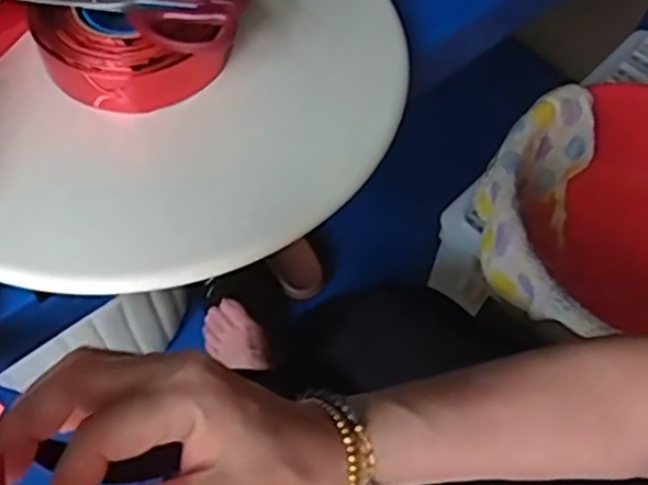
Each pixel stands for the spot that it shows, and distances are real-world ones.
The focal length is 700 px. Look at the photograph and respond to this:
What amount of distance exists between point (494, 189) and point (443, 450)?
0.407 meters

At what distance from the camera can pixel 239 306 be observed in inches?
36.90

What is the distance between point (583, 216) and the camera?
0.792 meters

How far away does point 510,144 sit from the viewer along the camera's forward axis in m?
0.694

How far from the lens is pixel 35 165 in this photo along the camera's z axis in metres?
0.489

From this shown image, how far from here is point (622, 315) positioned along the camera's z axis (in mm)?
802

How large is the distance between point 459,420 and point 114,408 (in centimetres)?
14.7

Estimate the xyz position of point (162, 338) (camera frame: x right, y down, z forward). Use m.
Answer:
(-0.216, 0.127, 0.965)

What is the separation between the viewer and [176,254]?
47.5 cm

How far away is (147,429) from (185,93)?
30.9 cm

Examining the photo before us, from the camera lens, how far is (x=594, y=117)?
72.6cm

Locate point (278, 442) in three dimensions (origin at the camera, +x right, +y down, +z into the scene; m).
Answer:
(-0.017, 0.076, 0.276)

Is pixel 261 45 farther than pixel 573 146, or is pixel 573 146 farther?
pixel 573 146

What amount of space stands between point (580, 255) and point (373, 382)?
0.372m

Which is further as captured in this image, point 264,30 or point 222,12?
point 264,30

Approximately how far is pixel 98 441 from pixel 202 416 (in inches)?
1.41

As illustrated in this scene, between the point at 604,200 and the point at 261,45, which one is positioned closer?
the point at 261,45

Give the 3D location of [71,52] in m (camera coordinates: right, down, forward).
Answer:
(-0.176, -0.134, 0.493)

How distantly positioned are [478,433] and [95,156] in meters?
0.321

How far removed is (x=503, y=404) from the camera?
0.323 metres

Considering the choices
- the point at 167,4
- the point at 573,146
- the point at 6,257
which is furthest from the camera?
the point at 573,146

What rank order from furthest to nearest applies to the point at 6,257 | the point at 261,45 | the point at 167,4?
the point at 261,45, the point at 167,4, the point at 6,257

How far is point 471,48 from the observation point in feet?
2.416
